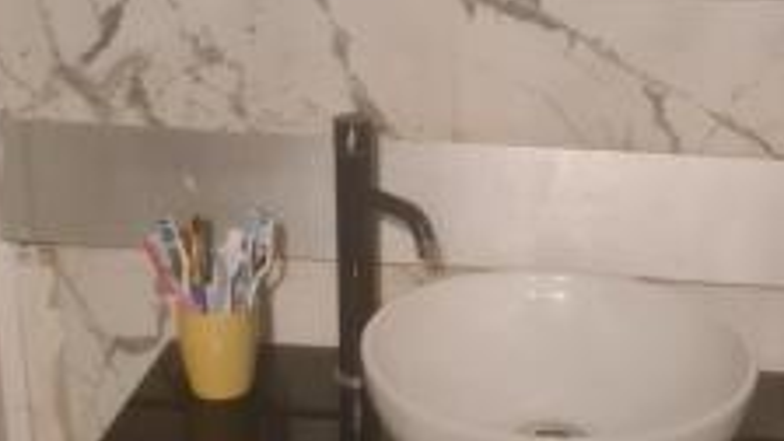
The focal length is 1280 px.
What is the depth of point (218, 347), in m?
1.376
